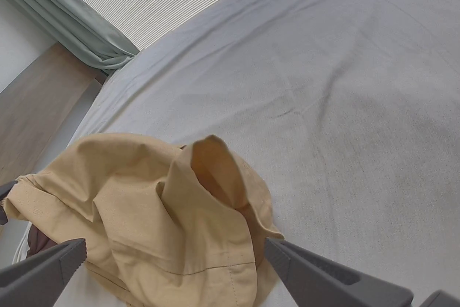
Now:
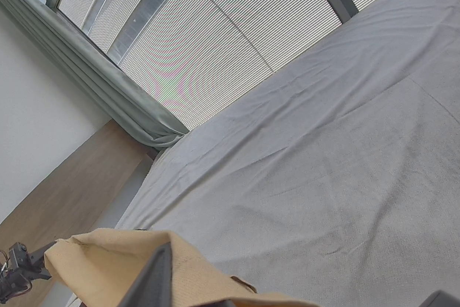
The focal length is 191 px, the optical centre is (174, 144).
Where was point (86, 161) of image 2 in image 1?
[30, 86]
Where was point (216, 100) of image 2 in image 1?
[170, 19]
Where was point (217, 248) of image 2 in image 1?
[161, 136]
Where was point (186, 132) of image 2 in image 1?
[136, 52]
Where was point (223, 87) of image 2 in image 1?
[178, 6]
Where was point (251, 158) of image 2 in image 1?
[199, 56]
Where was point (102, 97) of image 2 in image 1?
[45, 18]
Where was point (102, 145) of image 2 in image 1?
[46, 69]
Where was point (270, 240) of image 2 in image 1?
[215, 115]
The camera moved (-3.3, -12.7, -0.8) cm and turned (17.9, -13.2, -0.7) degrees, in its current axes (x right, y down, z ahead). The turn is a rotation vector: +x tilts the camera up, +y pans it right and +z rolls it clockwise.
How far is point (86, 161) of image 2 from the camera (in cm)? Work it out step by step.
Same point in image 1: (30, 86)
Lens distortion: too large to triangulate
Depth by eye ~ 118.8 cm
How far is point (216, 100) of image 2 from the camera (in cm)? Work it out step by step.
Same point in image 1: (170, 19)
Lens distortion: too large to triangulate
Depth by eye ~ 131.2 cm
